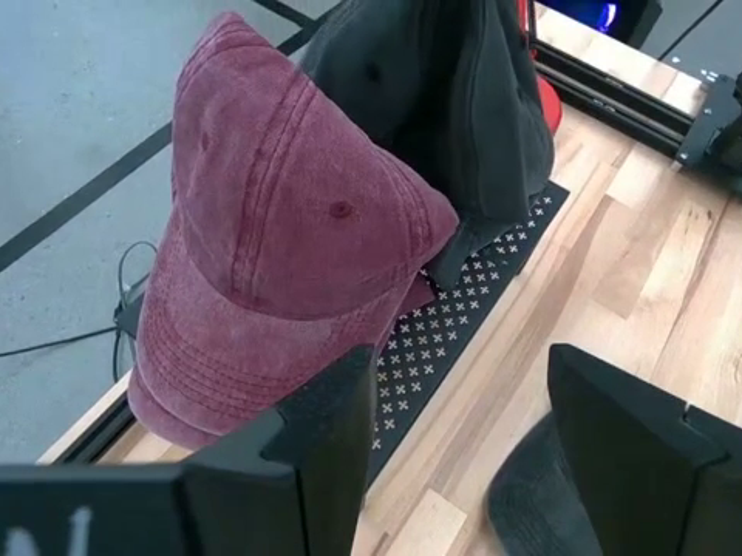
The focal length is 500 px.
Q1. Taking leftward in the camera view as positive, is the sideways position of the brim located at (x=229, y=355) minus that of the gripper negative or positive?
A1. positive

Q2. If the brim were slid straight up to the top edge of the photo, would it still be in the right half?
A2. no

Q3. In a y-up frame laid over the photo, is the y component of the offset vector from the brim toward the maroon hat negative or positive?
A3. positive

